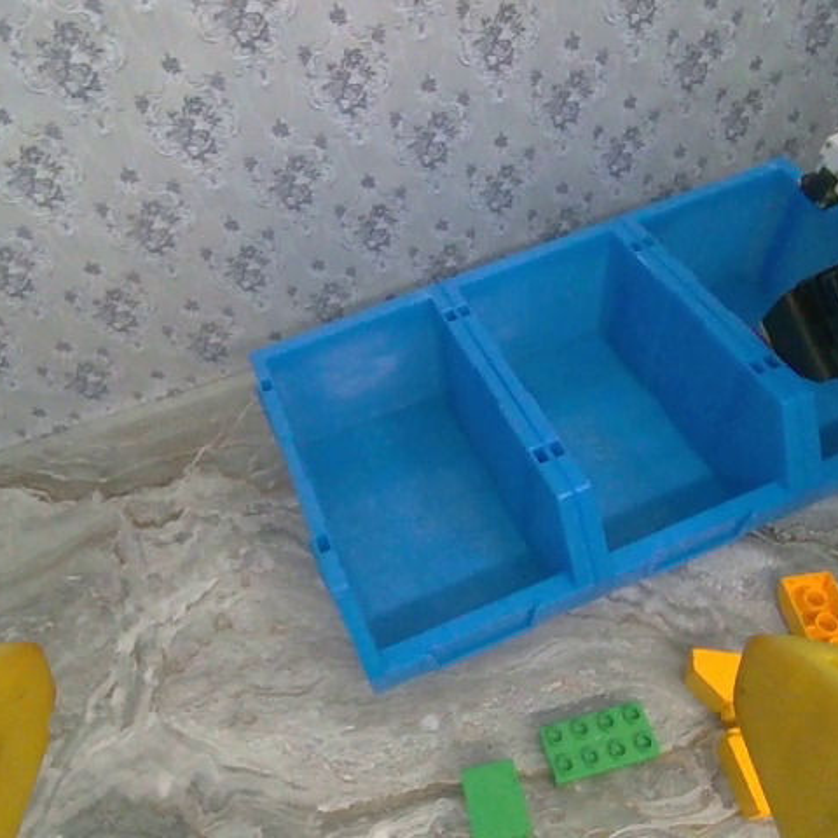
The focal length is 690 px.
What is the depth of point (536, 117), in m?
0.559
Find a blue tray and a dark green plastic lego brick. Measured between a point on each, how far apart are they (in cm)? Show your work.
Blue tray: at (529, 435), depth ~ 42.7 cm
Dark green plastic lego brick: at (594, 742), depth ~ 40.2 cm
Offset across the image ~ 18.4 cm
Depth offset = 42.7 - 40.2 = 2.5 cm
Total distance = sqrt(offset across the image**2 + depth offset**2) = sqrt(18.4**2 + 2.5**2) = 18.6 cm
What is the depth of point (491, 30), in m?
0.496
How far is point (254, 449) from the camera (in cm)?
59.5
